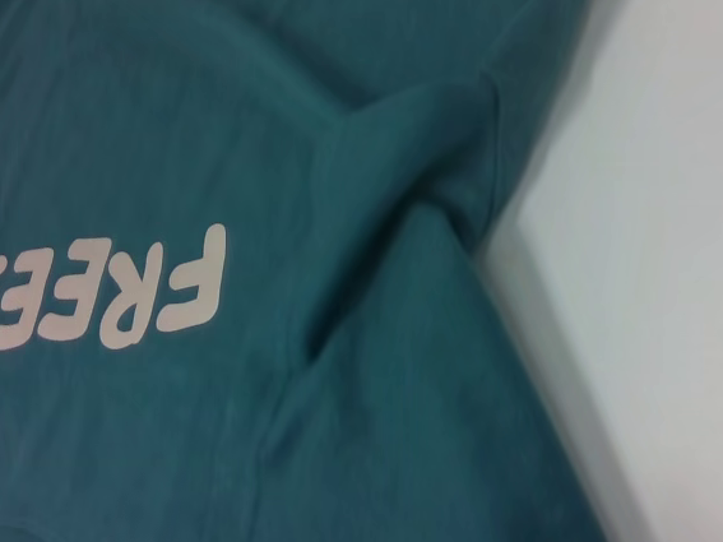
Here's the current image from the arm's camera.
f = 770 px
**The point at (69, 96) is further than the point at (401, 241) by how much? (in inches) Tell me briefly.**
6.8 in, approximately.

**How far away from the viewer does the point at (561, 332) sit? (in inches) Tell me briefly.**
Somewhere near 9.5 in.

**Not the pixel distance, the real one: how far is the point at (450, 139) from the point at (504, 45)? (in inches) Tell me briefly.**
Roughly 1.8 in.

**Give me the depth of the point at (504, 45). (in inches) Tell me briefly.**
11.5 in from the camera.

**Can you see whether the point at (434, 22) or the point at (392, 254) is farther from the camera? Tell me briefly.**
It's the point at (434, 22).

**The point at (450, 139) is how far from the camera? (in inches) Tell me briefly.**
Somewhere near 10.9 in.

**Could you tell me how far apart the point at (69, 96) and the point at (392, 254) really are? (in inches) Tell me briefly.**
Straight line: 10.5 in.

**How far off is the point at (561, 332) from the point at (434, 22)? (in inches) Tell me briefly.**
They're about 5.9 in apart.

